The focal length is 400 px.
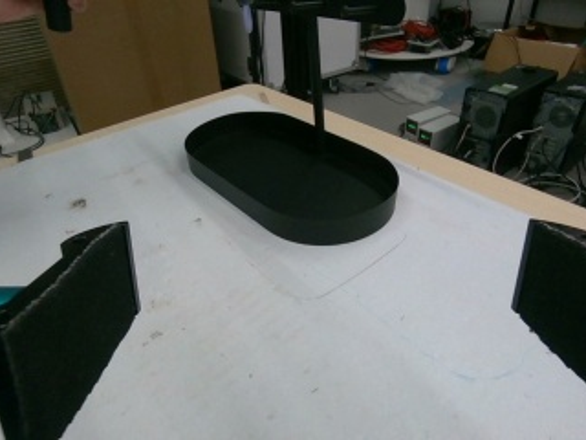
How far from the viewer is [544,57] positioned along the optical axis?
2112mm

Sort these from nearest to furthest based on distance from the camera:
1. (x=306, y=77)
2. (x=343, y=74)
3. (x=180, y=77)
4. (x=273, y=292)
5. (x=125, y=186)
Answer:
(x=273, y=292) < (x=125, y=186) < (x=306, y=77) < (x=180, y=77) < (x=343, y=74)

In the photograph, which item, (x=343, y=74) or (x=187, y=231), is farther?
(x=343, y=74)

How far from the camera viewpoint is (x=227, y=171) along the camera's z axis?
0.50 meters

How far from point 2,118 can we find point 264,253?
2429 millimetres

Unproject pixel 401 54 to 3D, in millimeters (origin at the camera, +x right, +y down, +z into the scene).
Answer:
(712, -1085, 2614)

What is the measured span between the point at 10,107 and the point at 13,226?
2377 mm

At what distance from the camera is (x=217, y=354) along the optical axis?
284 mm

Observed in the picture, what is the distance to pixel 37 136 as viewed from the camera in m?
2.04

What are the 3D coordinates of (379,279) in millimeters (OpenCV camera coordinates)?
(73, 50, 335)

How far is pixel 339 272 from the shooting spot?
0.34 meters

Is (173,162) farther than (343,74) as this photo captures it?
No

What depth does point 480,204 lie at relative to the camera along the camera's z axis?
1.352 feet

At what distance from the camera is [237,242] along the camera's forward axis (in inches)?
15.08

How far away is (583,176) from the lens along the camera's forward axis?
157.7 centimetres

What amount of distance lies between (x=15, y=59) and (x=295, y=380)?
2700 mm

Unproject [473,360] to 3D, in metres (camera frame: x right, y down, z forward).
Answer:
(0.122, 0.095, 0.271)

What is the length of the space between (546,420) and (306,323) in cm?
15.9

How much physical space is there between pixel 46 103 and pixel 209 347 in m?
2.45

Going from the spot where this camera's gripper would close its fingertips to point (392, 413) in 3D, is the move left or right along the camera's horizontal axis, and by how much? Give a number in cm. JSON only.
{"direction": "right", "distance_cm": 5.5}

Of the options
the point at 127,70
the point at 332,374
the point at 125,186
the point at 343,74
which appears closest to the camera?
the point at 332,374

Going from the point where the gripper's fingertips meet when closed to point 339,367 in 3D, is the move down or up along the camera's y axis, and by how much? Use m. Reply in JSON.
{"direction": "down", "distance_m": 0.094}

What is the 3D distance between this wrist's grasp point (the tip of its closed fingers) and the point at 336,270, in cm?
24.0

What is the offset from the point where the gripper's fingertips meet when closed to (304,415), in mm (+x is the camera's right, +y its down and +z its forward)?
(1, 115, 134)

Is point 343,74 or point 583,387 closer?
point 583,387

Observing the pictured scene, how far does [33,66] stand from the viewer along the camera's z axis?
2.27 m

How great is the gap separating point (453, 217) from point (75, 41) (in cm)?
182.3
